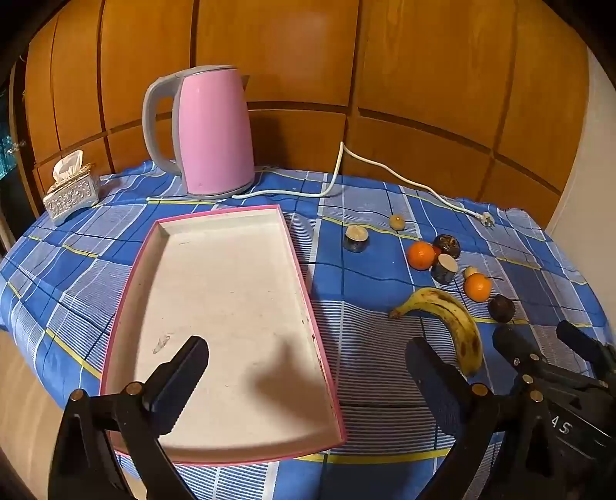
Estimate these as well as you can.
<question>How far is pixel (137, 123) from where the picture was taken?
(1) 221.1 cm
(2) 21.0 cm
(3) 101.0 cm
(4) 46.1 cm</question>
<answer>(4) 46.1 cm</answer>
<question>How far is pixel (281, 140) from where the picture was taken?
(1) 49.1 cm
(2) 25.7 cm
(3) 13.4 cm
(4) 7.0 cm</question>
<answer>(1) 49.1 cm</answer>
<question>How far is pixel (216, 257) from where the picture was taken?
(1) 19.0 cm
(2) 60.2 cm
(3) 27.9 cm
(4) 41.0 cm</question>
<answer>(3) 27.9 cm</answer>
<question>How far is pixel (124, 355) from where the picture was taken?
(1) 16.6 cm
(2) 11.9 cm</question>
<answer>(1) 16.6 cm</answer>
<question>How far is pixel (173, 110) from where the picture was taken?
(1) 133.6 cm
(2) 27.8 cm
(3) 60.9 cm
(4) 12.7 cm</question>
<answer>(2) 27.8 cm</answer>
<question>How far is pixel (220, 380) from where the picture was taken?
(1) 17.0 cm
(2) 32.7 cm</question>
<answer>(1) 17.0 cm</answer>
